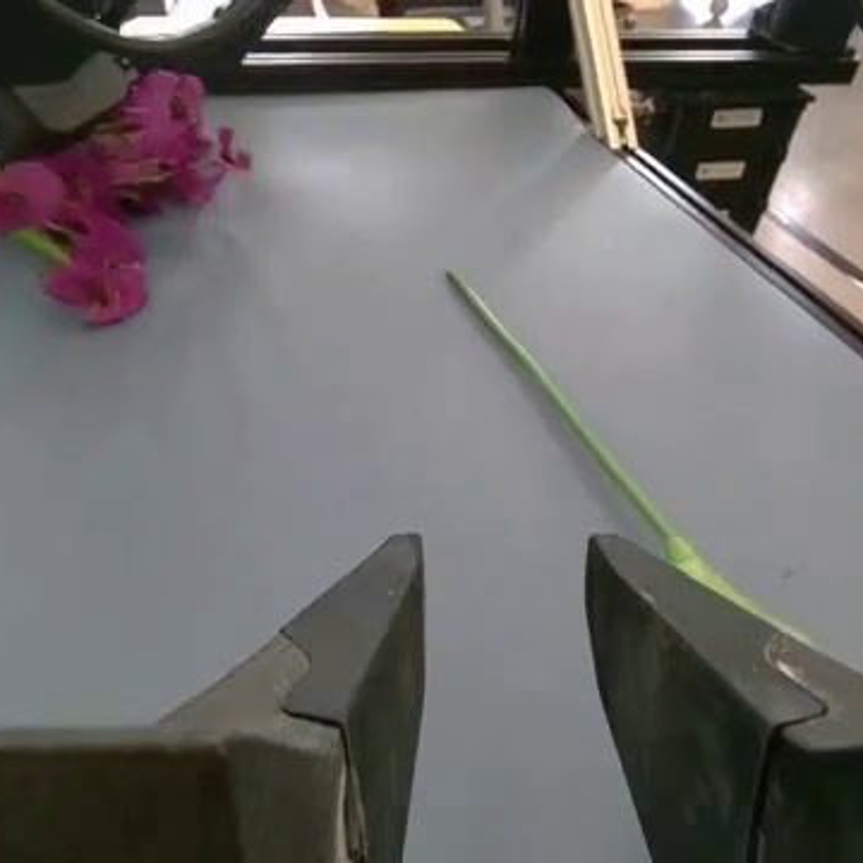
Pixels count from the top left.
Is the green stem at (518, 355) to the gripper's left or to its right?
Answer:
right
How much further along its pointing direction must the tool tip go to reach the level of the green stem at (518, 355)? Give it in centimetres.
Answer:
19.3
